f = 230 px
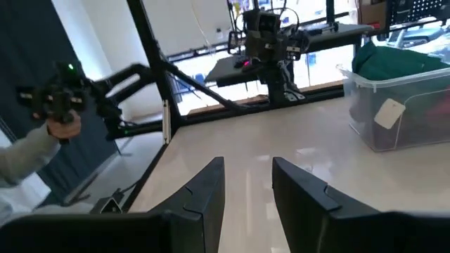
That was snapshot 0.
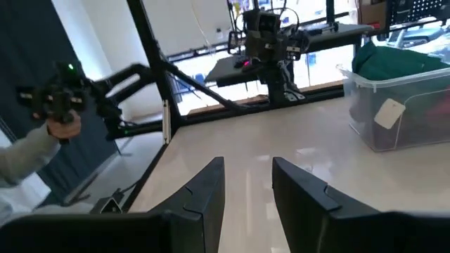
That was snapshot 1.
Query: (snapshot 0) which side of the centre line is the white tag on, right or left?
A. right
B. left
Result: A.
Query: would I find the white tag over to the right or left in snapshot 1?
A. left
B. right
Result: B.
